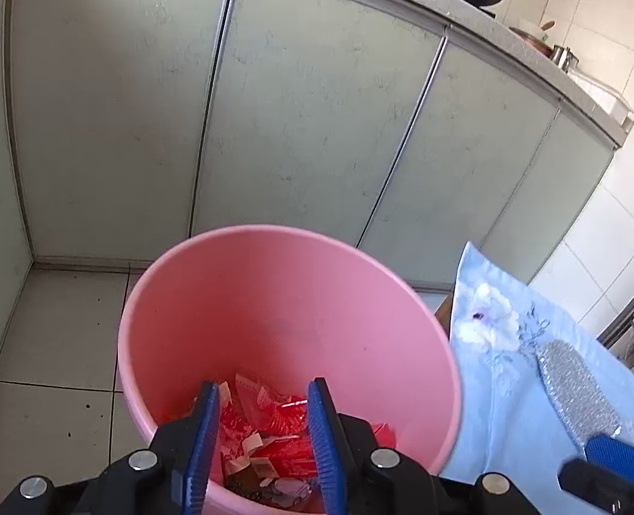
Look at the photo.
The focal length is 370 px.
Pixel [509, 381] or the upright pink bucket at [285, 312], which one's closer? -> Pixel [509, 381]
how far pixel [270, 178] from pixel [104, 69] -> 38.7cm
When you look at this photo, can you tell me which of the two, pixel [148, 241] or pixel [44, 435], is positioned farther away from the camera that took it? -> Pixel [148, 241]
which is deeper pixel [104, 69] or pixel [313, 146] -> Pixel [313, 146]
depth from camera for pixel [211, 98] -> 58.8cm
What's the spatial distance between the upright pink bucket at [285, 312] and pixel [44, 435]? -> 52.8cm
